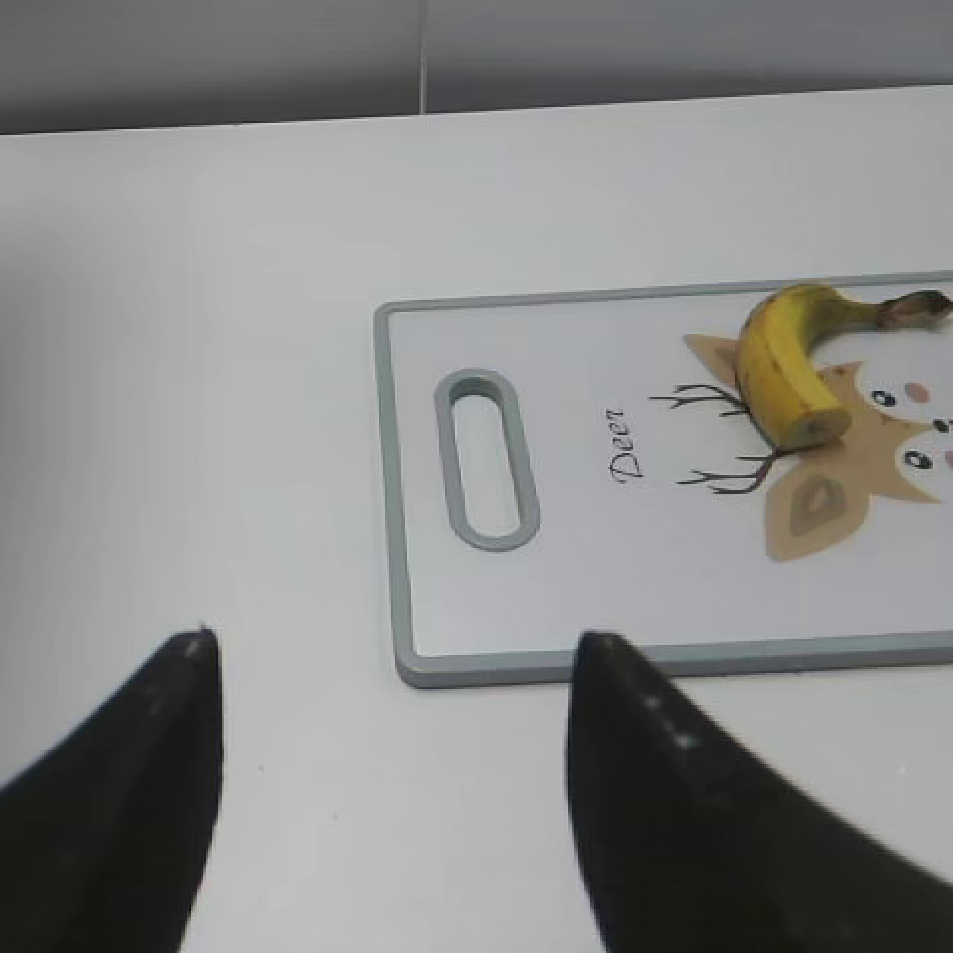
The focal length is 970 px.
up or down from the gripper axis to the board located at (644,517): Down.
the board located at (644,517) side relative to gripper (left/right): Right.
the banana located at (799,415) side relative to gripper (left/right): Right.
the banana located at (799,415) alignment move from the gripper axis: Right by 182 mm, down by 65 mm.
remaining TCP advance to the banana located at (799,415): 306 mm.
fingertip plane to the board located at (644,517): 290 mm.
